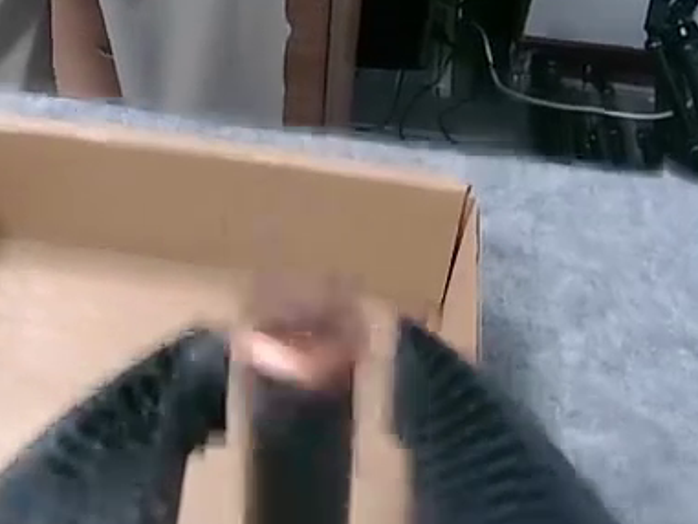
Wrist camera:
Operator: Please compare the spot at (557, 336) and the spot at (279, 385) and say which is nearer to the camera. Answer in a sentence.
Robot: The spot at (279, 385) is nearer.
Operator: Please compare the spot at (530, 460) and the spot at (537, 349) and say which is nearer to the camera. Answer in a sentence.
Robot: The spot at (530, 460) is nearer.
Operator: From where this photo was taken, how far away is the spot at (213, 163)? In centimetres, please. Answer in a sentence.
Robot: The camera is 22.1 cm from the spot at (213, 163).
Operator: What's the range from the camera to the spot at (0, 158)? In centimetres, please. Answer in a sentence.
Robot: The depth is 22.9 cm.
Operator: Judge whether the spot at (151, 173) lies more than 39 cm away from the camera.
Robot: nope
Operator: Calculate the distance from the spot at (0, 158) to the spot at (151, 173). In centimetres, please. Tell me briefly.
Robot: Looks like 4.4 cm.
